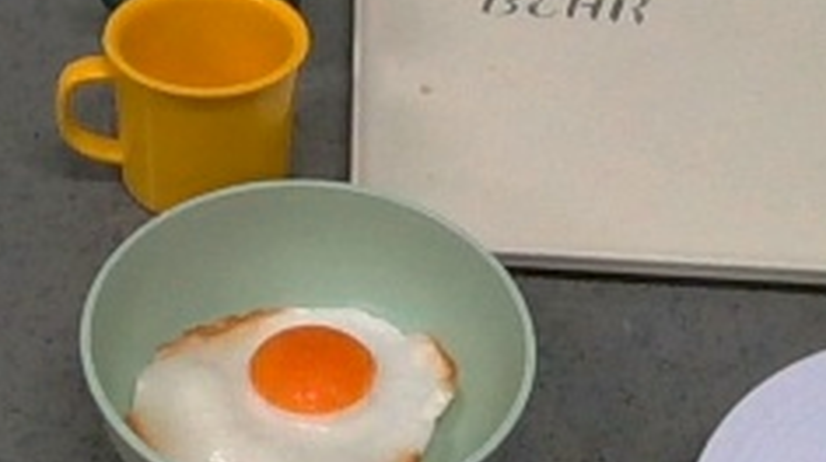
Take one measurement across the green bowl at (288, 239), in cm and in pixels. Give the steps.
Real size ≈ 12.9 cm
Edges: (85, 369), (533, 369)
Size in the image = 533 − 85 = 448 px
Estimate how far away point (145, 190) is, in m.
0.534
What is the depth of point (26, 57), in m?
0.628
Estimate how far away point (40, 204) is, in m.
0.541
